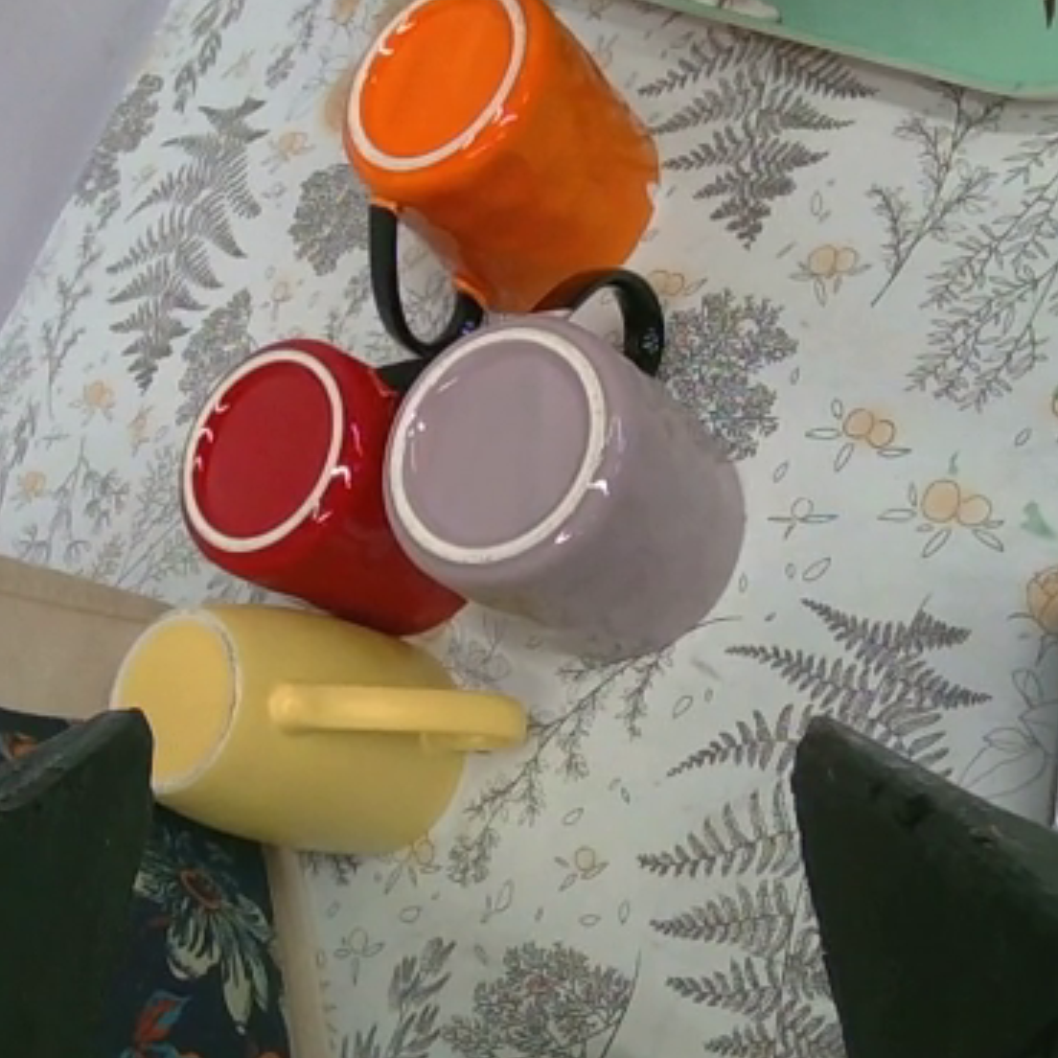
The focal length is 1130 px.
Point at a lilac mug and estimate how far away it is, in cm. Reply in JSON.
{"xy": [562, 493], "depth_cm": 30.1}
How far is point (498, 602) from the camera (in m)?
0.322
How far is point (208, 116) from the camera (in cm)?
57.0
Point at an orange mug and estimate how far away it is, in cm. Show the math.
Position in the image: (490, 139)
Endpoints: (372, 205), (609, 86)
Apparent size = √((609 − 372)² + (205 − 86)²) = 265 px
Actual size ≈ 9.0 cm
Distance from the camera = focal length × actual size / apparent size = 1130 × 9.0 / 265 = 38.4 cm
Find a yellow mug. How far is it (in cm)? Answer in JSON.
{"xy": [311, 731], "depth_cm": 33.4}
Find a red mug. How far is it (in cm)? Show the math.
Position in the image: (286, 449)
Endpoints: (259, 352), (341, 616)
Apparent size = √((341 − 259)² + (616 − 352)²) = 276 px
Actual size ≈ 9.3 cm
Distance from the camera = focal length × actual size / apparent size = 1130 × 9.3 / 276 = 38.1 cm
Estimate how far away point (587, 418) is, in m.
0.302
